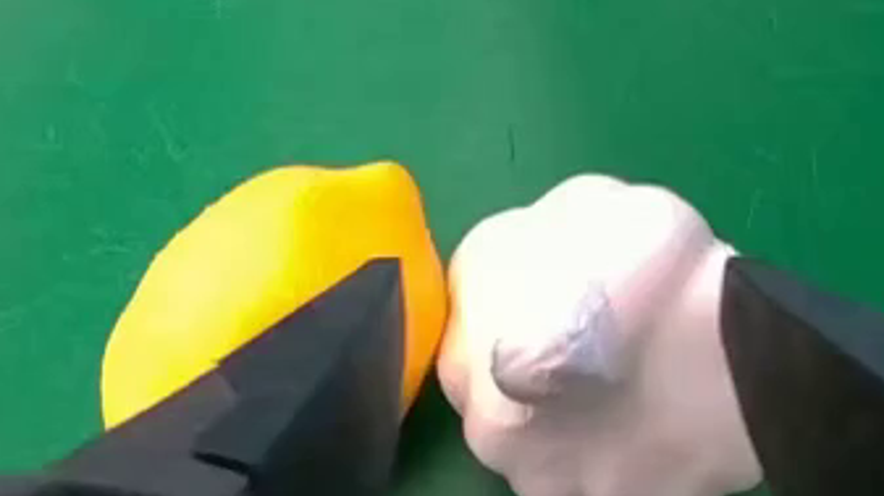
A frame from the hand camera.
[request] Measure the gap from the fingertips to the yellow fruit located at (305, 221). (Unit: mm)
[reply] 47 millimetres
